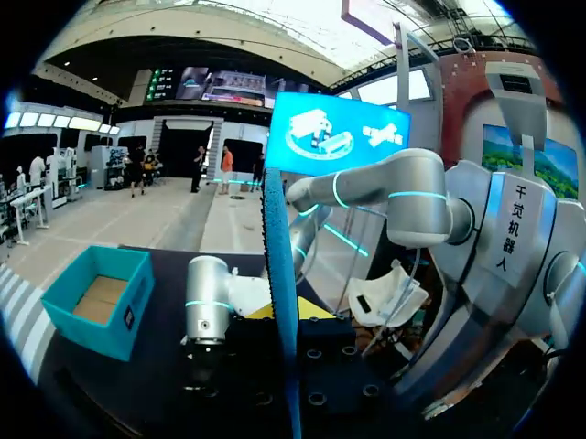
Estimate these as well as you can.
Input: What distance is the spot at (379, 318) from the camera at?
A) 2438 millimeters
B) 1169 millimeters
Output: B) 1169 millimeters
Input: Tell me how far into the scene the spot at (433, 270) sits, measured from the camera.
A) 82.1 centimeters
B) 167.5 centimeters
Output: B) 167.5 centimeters
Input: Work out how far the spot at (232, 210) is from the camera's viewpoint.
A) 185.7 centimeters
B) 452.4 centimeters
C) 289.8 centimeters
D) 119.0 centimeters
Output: B) 452.4 centimeters
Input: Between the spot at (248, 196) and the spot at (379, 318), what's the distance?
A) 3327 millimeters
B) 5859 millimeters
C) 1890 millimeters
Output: B) 5859 millimeters
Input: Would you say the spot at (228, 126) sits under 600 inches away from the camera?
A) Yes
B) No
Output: A) Yes
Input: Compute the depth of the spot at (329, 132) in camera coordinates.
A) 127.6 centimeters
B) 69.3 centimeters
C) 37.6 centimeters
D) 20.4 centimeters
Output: A) 127.6 centimeters
